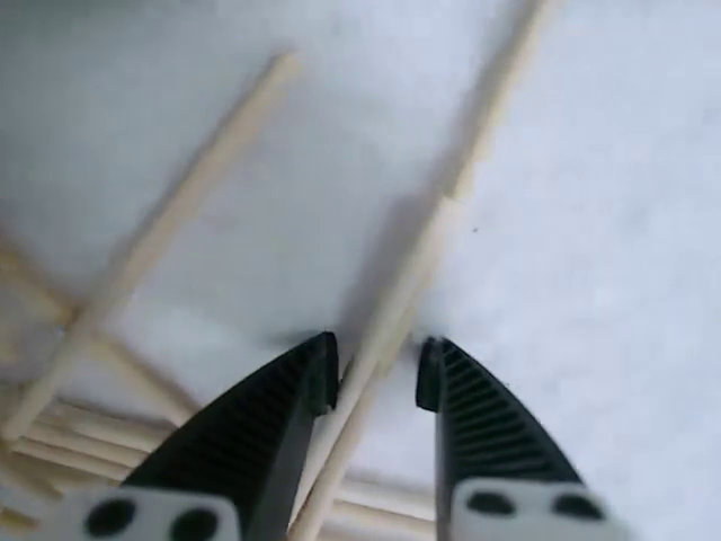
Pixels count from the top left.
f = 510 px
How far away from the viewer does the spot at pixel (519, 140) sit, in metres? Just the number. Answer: 0.103
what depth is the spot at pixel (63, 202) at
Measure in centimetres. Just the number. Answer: 11.1
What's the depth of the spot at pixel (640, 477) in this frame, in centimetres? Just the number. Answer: 13.6
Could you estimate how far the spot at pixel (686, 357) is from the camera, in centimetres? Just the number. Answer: 12.2
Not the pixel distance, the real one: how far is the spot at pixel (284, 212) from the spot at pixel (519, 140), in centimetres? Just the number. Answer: 5.1
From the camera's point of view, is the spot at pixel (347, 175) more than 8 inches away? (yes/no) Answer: No.
